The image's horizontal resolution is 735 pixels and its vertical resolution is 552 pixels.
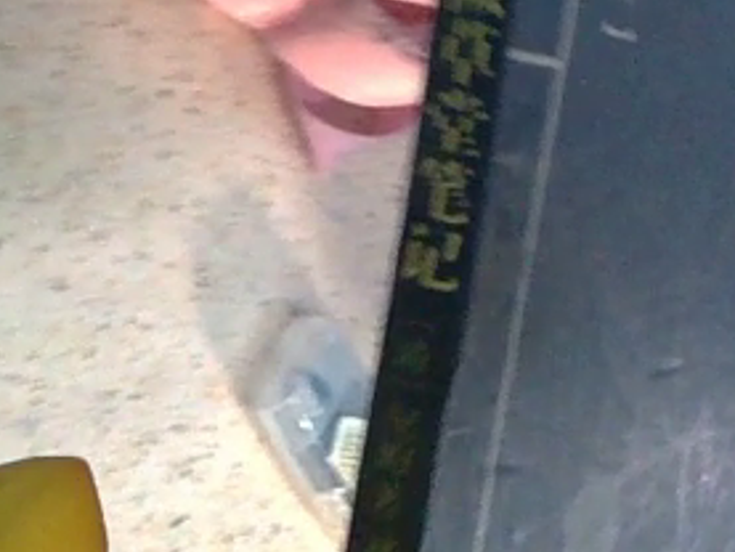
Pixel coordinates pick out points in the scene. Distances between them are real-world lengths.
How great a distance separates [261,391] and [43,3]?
0.147 m

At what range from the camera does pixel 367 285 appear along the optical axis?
408 mm

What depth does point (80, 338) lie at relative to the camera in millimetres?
299

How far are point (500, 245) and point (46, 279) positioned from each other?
215 mm

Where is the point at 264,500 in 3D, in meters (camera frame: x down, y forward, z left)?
(0.075, 0.369, 0.034)

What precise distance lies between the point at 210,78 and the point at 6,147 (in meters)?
0.076

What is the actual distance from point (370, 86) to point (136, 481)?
13.6 centimetres

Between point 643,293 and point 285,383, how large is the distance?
263 mm

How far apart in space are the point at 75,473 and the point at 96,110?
214mm

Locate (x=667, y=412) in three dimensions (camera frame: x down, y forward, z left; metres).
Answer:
(0.016, 0.118, -0.034)

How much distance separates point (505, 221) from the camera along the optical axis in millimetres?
94

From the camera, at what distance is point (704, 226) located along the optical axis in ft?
0.372

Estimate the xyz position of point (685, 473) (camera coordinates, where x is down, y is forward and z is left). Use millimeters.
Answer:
(23, 123, -38)

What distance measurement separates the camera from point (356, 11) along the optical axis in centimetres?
29.4

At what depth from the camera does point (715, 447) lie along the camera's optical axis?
12.5 cm

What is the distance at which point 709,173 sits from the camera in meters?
0.111

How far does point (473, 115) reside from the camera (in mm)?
90

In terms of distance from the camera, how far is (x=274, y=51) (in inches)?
12.63
